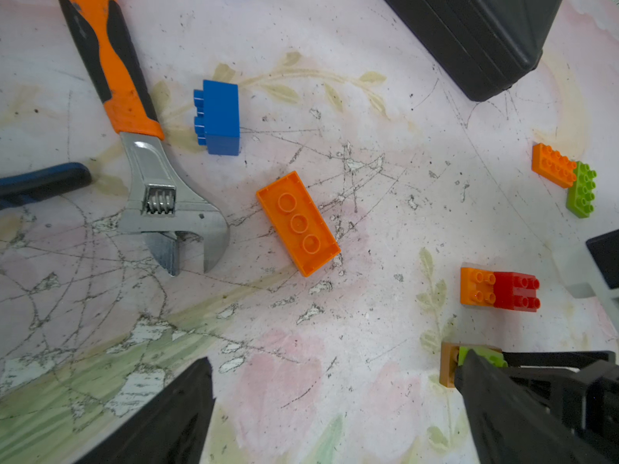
[INFO] the upturned orange brick at (x=298, y=222) vertical misalignment, end effector frame (centimeters; count up as positive): +0.8
[INFO] forward distance from the gripper tips along the gripper's axis to the upturned orange brick at (x=298, y=222) (centimeters): 10.1
[INFO] the blue brick at (x=218, y=116) left-right offset from the gripper axis (centimeters; use signs: + is right): -7.0
[INFO] hand-frame displacement to the orange-handled wrench at (x=166, y=200) (centimeters; use signs: + is right and up and forward): -10.2, +3.1, +8.1
